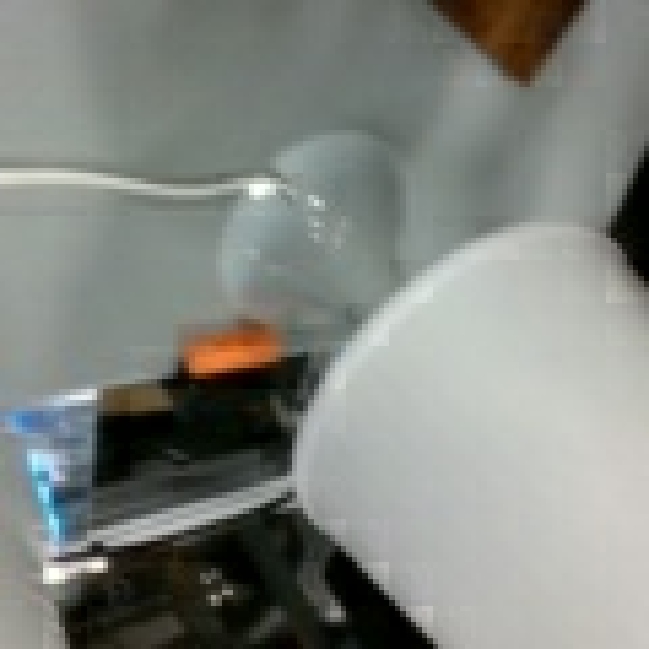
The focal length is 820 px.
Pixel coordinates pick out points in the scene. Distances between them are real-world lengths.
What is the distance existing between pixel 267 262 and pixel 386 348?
18.0 centimetres

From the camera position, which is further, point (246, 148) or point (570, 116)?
point (570, 116)

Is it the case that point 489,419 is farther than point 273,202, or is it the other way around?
point 273,202

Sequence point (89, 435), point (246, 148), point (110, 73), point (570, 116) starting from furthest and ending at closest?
1. point (89, 435)
2. point (570, 116)
3. point (246, 148)
4. point (110, 73)

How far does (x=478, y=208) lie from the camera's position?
542mm

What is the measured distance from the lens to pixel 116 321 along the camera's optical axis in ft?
1.428

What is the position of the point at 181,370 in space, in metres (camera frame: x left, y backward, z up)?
(0.099, -0.479, -0.012)

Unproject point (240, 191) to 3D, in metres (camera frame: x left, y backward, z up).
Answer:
(0.057, -0.423, 0.082)

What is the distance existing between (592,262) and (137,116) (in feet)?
0.690

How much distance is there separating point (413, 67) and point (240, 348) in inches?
7.29

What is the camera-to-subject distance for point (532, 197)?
0.563m

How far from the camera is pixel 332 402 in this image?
11.96 inches

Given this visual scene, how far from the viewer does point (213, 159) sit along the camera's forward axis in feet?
1.338

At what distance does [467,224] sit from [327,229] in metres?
0.141

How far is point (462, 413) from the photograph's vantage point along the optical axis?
0.934ft

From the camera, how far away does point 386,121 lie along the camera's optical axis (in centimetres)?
45.3

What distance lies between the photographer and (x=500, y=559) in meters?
0.279

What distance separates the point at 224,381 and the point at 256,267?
3.00 inches

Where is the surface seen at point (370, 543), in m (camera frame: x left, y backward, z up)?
(-0.008, -0.318, -0.075)

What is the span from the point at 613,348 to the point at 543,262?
0.042 metres

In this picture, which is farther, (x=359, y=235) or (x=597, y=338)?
(x=359, y=235)

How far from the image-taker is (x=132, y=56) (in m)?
0.357

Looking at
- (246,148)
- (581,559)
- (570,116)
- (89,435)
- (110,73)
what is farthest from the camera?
(89,435)
